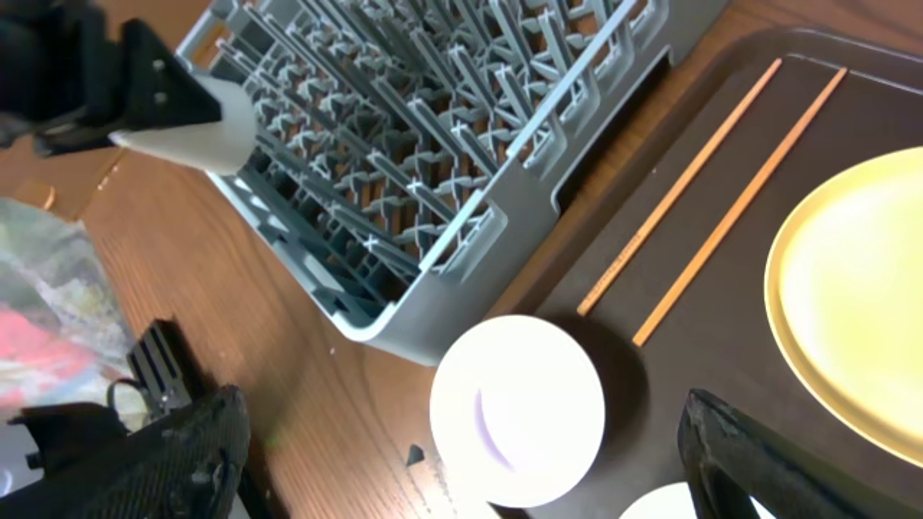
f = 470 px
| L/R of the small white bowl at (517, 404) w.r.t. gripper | right |
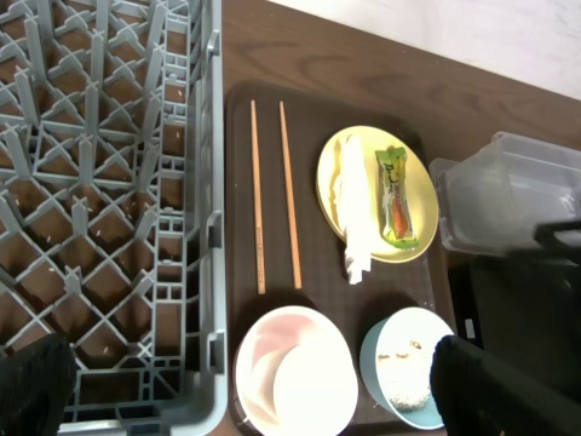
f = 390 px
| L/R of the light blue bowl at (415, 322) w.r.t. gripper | right |
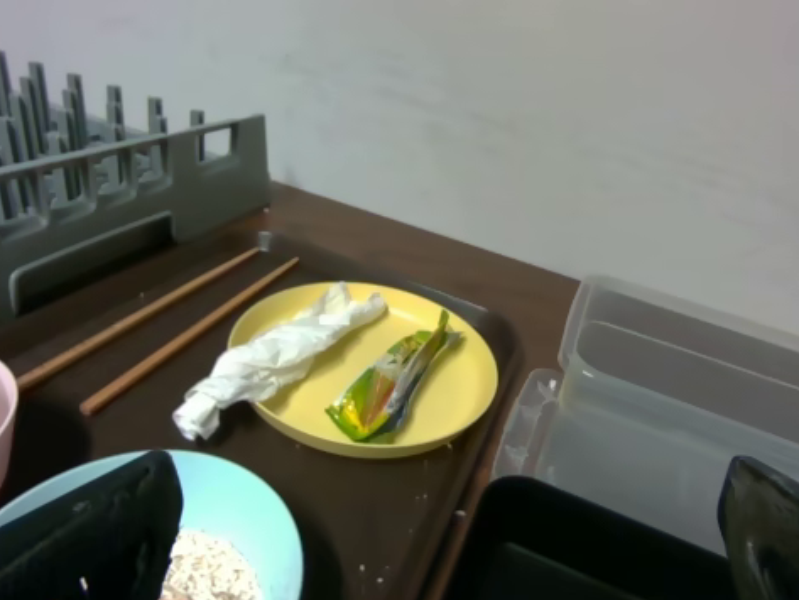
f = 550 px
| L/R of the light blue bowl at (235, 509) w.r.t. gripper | left |
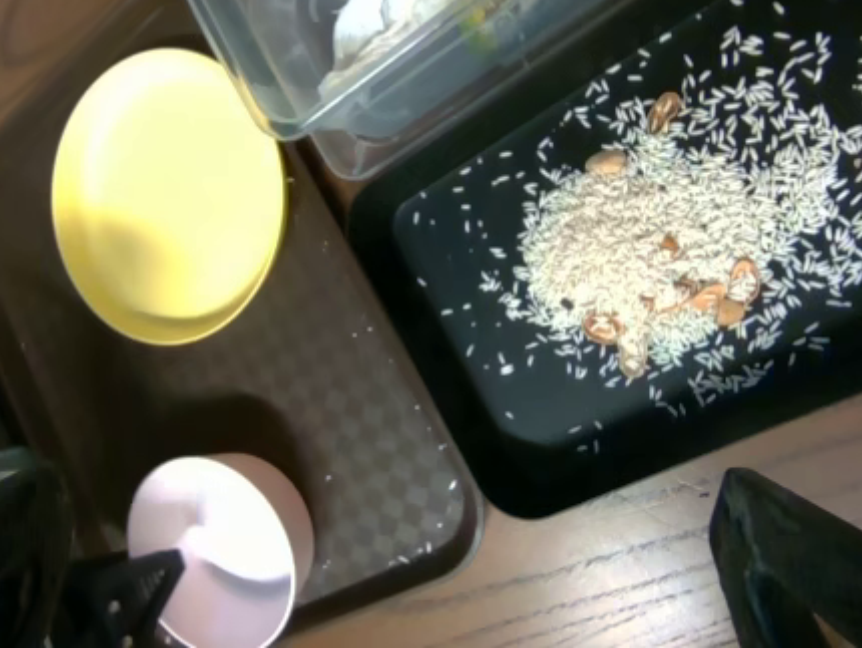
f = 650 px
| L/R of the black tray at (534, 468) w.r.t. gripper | right |
